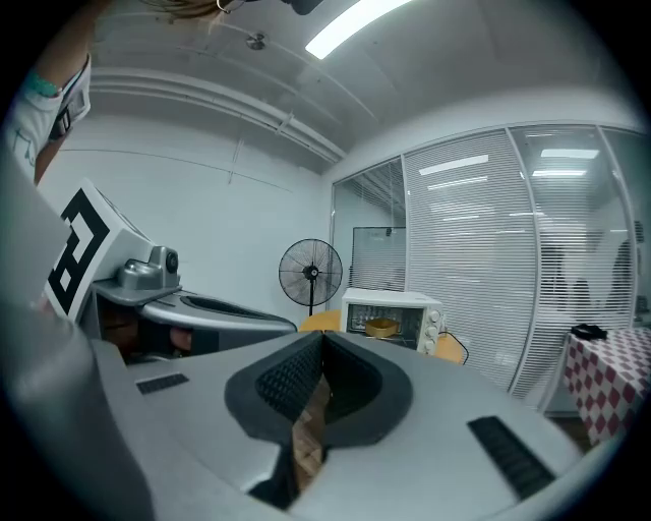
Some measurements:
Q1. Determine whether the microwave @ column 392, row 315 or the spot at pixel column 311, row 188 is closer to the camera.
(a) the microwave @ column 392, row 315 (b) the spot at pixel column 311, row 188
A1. (a)

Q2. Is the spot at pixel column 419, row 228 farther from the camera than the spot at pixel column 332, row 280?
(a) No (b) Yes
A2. (a)

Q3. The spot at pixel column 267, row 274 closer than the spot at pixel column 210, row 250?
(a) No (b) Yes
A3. (a)

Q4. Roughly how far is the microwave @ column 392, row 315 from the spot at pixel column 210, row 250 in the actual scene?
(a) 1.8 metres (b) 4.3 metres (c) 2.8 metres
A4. (a)

